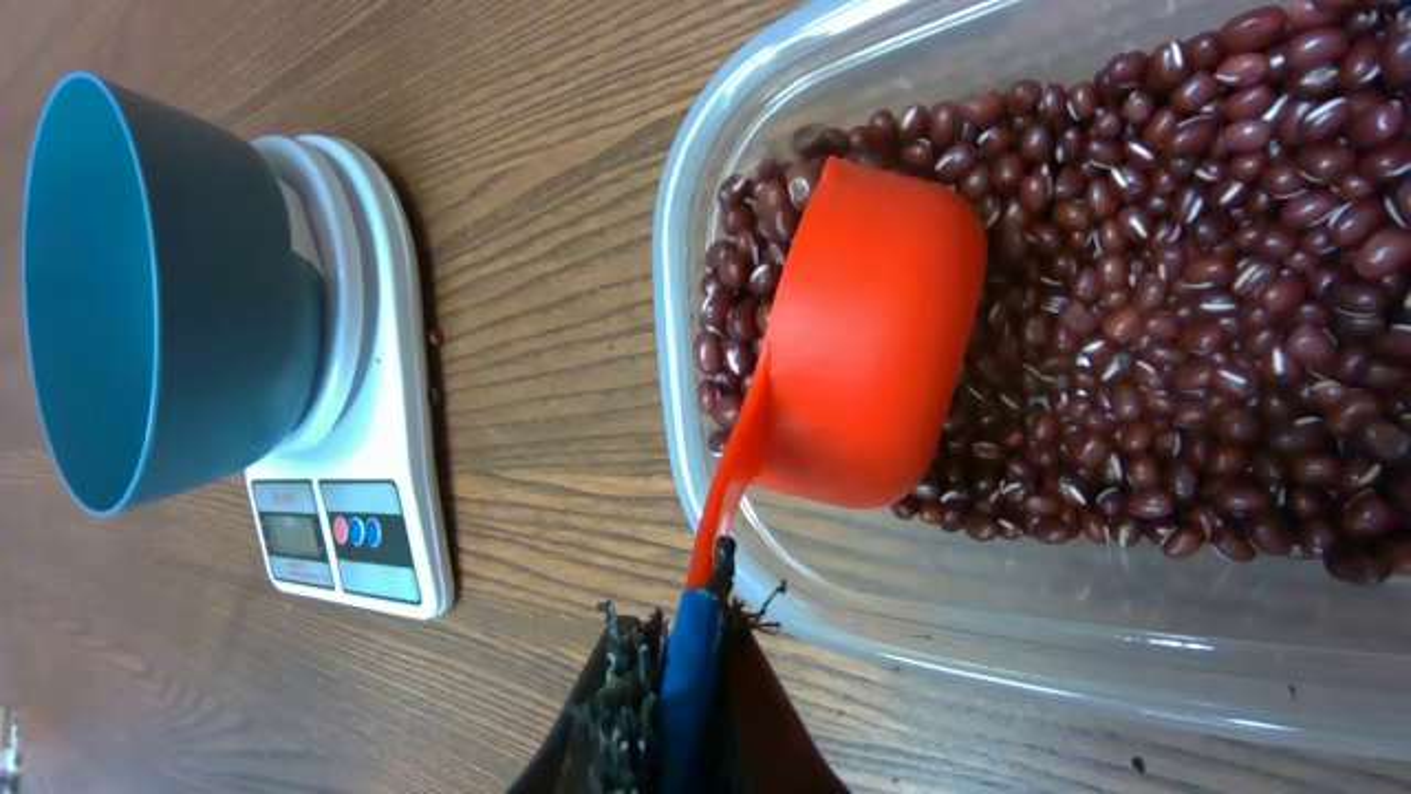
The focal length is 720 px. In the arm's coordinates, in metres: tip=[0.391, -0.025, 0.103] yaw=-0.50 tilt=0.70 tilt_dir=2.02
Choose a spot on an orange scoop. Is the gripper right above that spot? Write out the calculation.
Orange scoop: pixel (834, 437)
Where the gripper would land: (909, 532)
Gap right in the picture ≈ 0.005 m (measured parallel to the ground, though from here the point appears left of the landing spot)
Gap up in the picture ≈ 0.028 m
Picture right, in the arm's axes = (cos(yaw), sin(yaw)) = (cos(-0.50), sin(-0.50)) = (0.878, -0.479)
Picture up, in the arm's axes = (-sin(yaw), cos(yaw)) = (0.479, 0.878)
Move = gap right * picture right + gap up * picture up = 0.005 * (0.878, -0.479) + 0.028 * (0.479, 0.878) = (0.018, 0.022) m
Goal = tip + move = (0.391, -0.025) + (0.018, 0.022) = (0.409, -0.003) m
Distance to move = sqrt(0.018^2 + 0.022^2) = 0.028 m
Lined up (within 0.02 m)? 0.028 >= 0.02, so no
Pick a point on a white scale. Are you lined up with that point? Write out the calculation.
White scale: pixel (345, 495)
Where the gripper would land: (909, 532)
Gap right in the picture ≈ -0.262 m
Gap up in the picture ≈ -0.023 m (measured parallel to the ground, though from here the point appears above the landing spot)
Picture right, in the arm's axes = (cos(yaw), sin(yaw)) = (cos(-0.50), sin(-0.50)) = (0.878, -0.479)
Picture up, in the arm's axes = (-sin(yaw), cos(yaw)) = (0.479, 0.878)
Move = gap right * picture right + gap up * picture up = -0.262 * (0.878, -0.479) + (-0.023) * (0.479, 0.878) = (-0.241, 0.105) m
Goal = tip + move = (0.391, -0.025) + (-0.241, 0.105) = (0.150, 0.080) m
Distance to move = sqrt((-0.241)^2 + 0.105^2) = 0.263 m
Lined up (within 0.02 m)? 0.263 >= 0.02, so no
